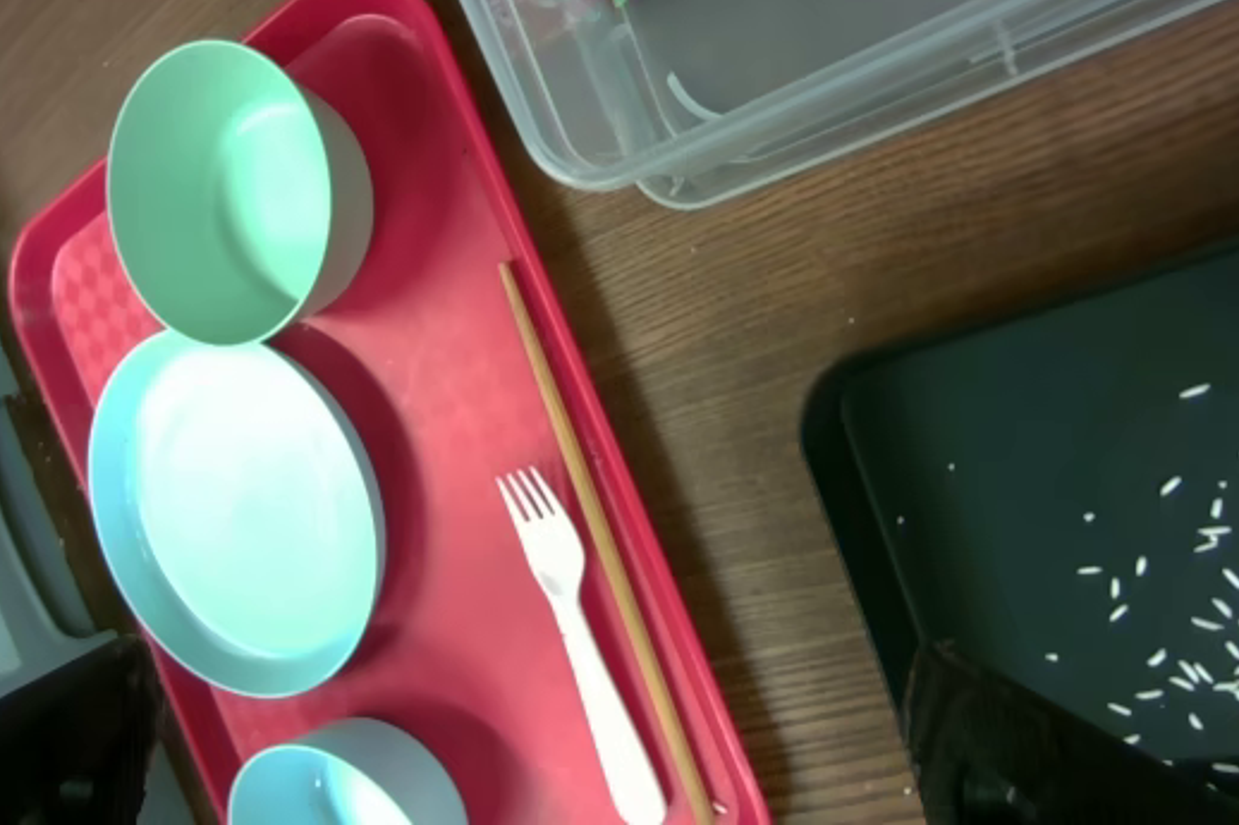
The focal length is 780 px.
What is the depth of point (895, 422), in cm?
25.8
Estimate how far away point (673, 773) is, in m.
0.311
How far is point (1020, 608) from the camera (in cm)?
25.1
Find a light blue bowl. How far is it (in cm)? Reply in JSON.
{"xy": [371, 775], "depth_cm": 33.2}
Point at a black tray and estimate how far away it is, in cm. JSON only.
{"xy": [1012, 426], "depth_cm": 24.4}
